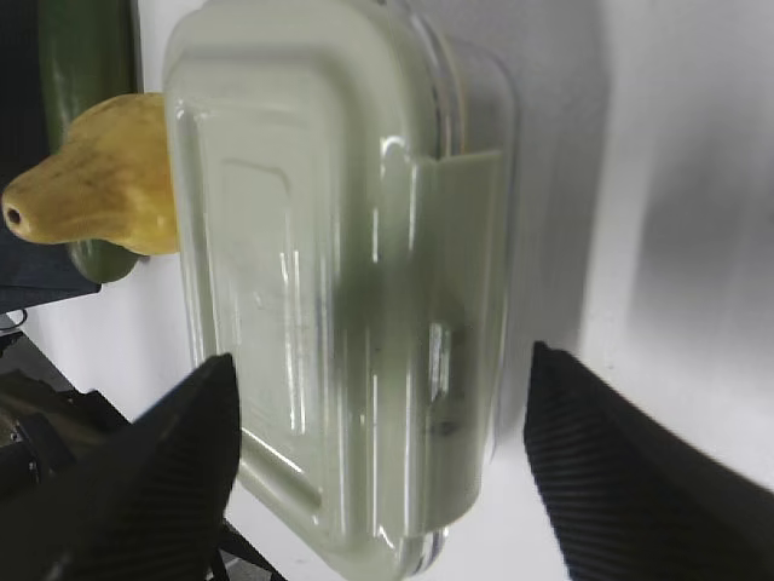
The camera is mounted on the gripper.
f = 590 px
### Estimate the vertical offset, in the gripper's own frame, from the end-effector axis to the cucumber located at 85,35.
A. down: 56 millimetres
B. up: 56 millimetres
B

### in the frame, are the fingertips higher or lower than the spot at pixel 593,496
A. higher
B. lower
A

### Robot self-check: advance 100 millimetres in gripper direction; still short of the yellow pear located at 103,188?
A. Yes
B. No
A

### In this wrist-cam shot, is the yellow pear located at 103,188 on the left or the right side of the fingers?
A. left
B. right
A

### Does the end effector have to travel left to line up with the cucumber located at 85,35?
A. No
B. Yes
B

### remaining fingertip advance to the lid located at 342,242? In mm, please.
16 millimetres

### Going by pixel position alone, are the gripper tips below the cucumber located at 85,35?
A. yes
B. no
A

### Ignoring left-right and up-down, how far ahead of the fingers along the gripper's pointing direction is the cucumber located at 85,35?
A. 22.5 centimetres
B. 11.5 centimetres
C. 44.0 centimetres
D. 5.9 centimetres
A

